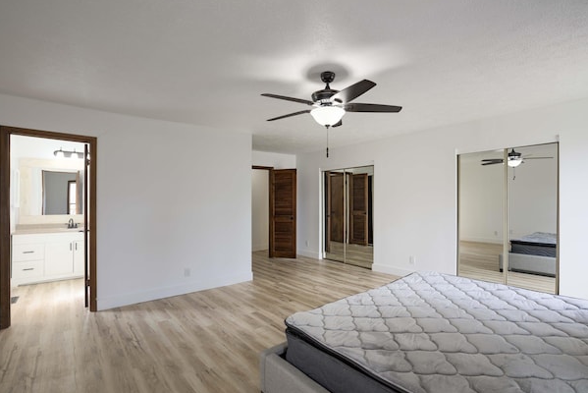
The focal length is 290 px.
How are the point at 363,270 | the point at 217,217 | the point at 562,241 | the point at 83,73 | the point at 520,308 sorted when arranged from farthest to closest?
the point at 363,270 → the point at 217,217 → the point at 562,241 → the point at 83,73 → the point at 520,308

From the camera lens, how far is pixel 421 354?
146 cm

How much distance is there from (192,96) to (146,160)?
1.34 m

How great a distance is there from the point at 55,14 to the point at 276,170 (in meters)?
5.07

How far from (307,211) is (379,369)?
5521 millimetres

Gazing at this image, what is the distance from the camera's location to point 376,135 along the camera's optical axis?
16.4ft

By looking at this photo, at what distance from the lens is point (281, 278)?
4.91 m

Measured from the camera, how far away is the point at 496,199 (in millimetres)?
4019

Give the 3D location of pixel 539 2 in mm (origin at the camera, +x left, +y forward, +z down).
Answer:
(-1411, 1635, -1114)

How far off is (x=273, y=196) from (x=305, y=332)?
5.11 metres

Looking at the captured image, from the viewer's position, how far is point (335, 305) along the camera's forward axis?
7.21ft

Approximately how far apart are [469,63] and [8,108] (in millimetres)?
4556

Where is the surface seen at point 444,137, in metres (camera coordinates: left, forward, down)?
(-2.34, 4.44, -0.93)

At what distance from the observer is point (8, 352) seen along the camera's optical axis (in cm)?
254

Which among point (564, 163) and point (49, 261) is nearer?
point (564, 163)

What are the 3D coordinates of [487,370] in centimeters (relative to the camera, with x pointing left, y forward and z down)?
(-89, 130, 80)

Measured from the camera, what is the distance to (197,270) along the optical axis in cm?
430

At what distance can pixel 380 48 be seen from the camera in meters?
2.12

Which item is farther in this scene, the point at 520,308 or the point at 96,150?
the point at 96,150

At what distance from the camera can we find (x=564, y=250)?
3.35 m

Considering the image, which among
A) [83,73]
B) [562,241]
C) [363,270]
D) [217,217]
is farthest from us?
[363,270]

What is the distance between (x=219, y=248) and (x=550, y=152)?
184 inches

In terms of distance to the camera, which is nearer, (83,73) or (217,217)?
(83,73)
